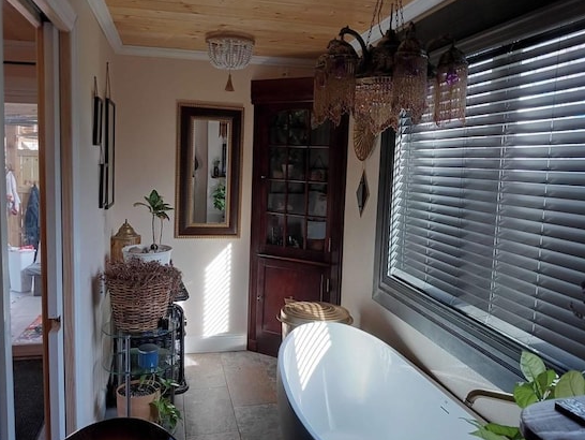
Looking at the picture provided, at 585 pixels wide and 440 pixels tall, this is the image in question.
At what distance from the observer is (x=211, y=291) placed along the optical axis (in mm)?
3970

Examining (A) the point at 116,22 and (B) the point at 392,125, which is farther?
(A) the point at 116,22

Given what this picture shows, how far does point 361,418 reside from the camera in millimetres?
2571

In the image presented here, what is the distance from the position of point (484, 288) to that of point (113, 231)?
8.52 feet

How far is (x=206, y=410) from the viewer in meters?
3.14

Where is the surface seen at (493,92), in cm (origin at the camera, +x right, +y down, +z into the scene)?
(82, -52, 192)

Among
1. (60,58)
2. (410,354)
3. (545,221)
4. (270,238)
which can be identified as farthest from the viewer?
(270,238)

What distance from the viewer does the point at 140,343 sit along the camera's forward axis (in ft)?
9.87

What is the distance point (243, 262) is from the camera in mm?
3996

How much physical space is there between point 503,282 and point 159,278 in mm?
1653

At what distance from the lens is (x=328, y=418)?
2.61 meters

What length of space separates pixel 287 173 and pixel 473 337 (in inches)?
83.1

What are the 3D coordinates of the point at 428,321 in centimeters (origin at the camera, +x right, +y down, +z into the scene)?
(65, 49, 230)

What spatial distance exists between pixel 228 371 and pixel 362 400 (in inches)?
55.3

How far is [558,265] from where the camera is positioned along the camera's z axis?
5.18 ft

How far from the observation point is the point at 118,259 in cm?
323

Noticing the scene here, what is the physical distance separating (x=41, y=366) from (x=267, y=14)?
9.58 feet

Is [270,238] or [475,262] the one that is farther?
[270,238]

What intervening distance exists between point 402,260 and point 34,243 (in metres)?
3.09

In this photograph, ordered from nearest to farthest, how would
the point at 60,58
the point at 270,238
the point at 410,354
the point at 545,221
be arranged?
the point at 545,221
the point at 60,58
the point at 410,354
the point at 270,238

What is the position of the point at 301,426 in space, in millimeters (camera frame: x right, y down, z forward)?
(36, 775, 1823)

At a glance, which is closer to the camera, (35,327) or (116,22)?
(116,22)

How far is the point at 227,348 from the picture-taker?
4.07 metres
